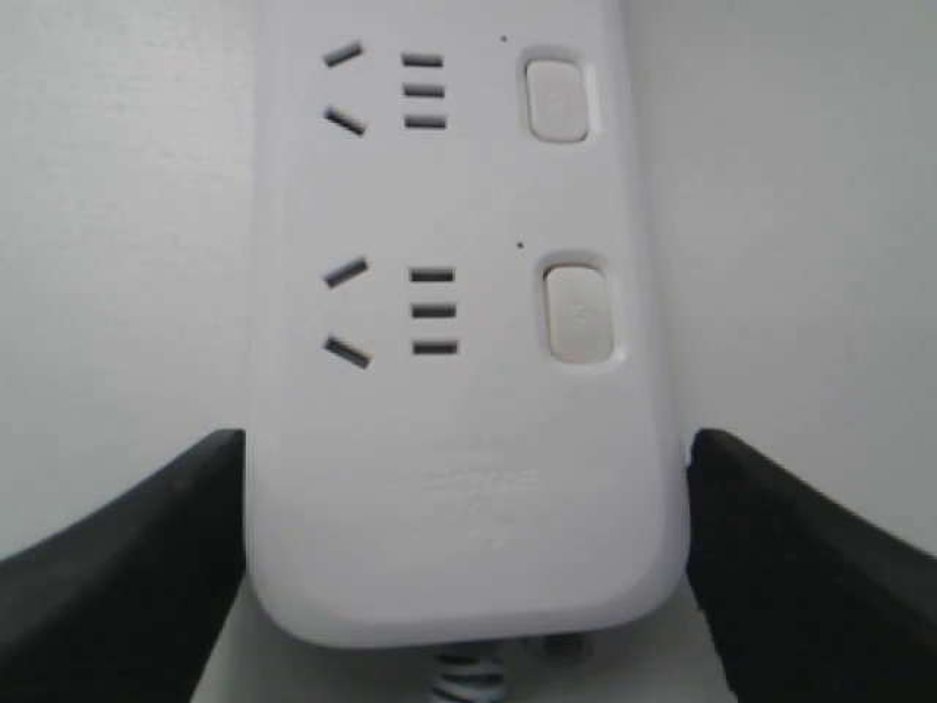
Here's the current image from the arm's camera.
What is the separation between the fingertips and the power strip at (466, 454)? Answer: 1.2 cm
